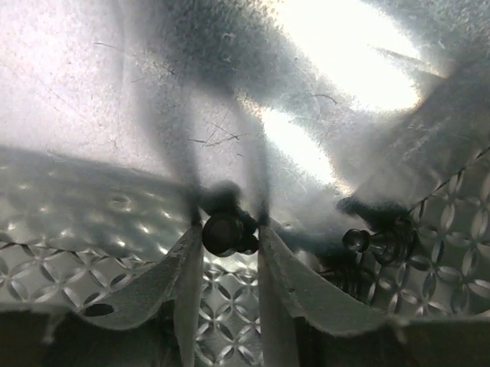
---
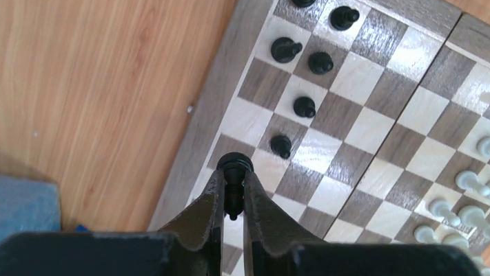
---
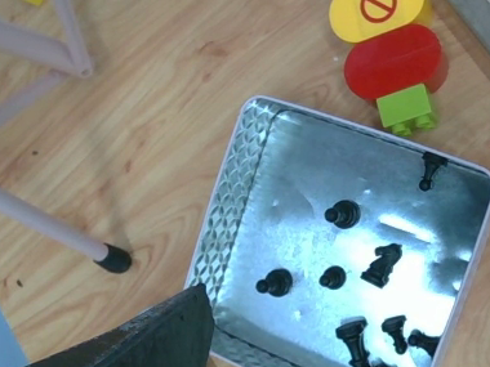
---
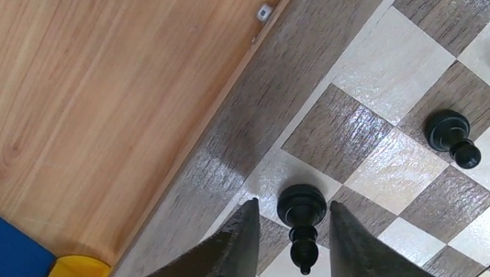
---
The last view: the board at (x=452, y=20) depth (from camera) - 0.120 m.
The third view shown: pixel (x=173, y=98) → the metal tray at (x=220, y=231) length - 0.121 m.
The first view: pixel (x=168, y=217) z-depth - 0.144 m.
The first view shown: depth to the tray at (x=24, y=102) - 0.099 m.
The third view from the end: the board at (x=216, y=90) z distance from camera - 0.217 m.
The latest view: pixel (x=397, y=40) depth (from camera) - 0.125 m.
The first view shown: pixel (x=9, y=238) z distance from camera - 0.144 m.
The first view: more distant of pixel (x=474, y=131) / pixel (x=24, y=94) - Pixel (x=474, y=131).
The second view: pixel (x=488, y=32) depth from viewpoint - 0.210 m.
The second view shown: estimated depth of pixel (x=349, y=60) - 0.213 m.
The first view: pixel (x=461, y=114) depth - 0.116 m.
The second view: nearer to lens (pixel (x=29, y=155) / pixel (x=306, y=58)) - Pixel (x=306, y=58).
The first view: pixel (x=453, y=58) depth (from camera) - 0.102 m.
